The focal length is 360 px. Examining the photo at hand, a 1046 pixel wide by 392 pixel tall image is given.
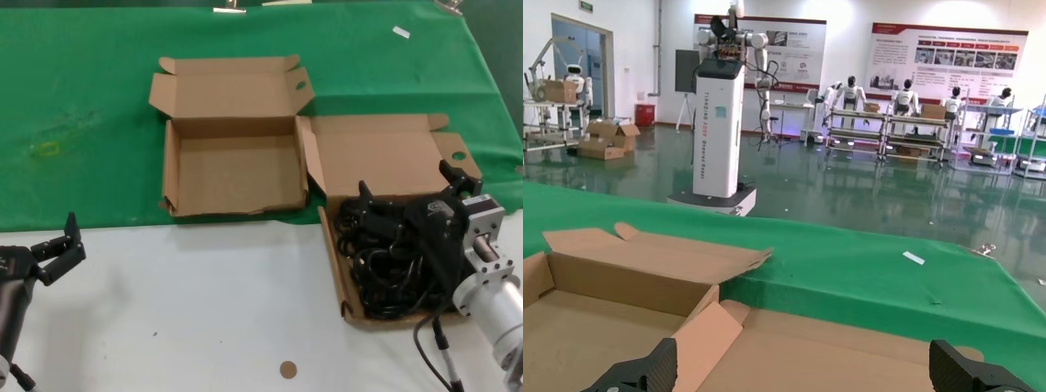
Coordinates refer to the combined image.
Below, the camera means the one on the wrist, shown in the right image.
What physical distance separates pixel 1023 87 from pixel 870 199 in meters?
4.12

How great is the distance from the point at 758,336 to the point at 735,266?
141 mm

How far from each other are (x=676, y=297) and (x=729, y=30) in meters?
2.42

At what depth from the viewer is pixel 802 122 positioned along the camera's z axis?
6.48 metres

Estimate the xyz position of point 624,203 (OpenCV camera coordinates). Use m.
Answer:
(-0.376, 0.018, 0.835)

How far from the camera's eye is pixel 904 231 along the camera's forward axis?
3056mm

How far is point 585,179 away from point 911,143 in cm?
473.5

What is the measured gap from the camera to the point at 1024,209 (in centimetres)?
396.7

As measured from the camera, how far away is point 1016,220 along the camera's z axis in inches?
141.80

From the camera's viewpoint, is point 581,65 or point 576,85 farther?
point 581,65

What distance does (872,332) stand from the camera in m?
0.46

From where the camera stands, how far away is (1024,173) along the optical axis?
550.5 centimetres

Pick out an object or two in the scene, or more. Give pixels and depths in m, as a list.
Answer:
- bare lid (847, 362): 0.394 m
- empty box (591, 316): 0.435 m

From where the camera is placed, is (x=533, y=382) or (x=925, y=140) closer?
(x=533, y=382)

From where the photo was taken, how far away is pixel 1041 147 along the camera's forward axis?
5.22 metres

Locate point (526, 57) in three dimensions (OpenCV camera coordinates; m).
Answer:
(-3.480, -1.877, 4.746)

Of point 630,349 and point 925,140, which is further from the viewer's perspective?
point 925,140

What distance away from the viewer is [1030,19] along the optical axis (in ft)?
18.96
